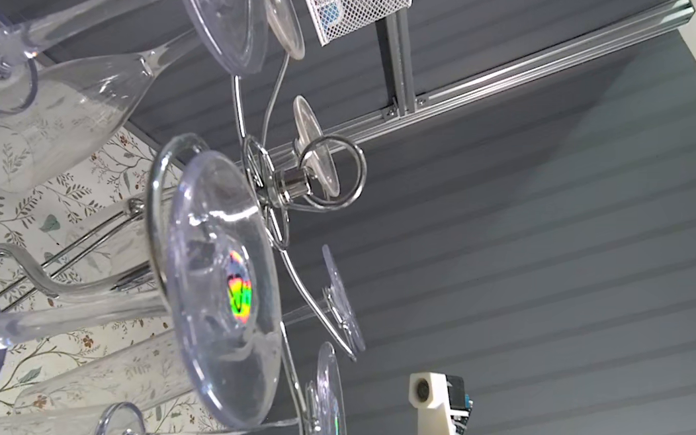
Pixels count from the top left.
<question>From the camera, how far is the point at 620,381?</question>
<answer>73.5cm</answer>
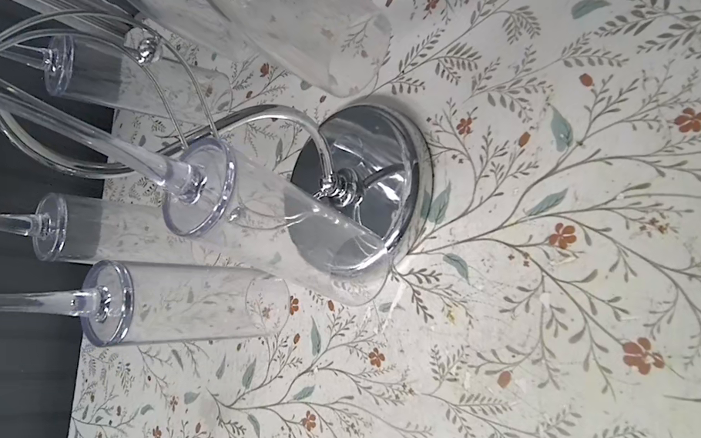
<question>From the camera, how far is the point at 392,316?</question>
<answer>41.8cm</answer>
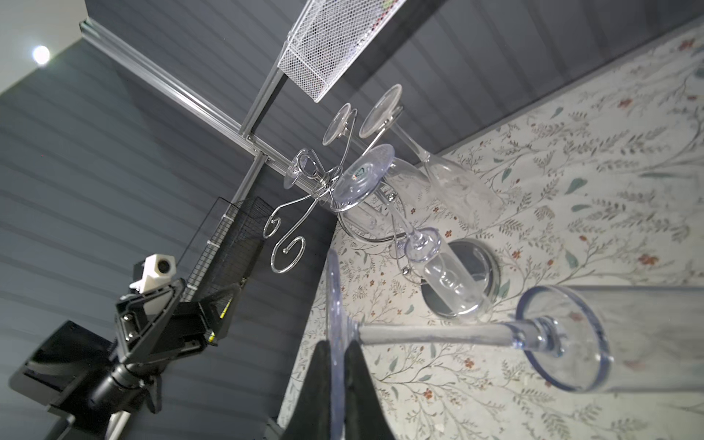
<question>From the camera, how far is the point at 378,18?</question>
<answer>38.7cm</answer>
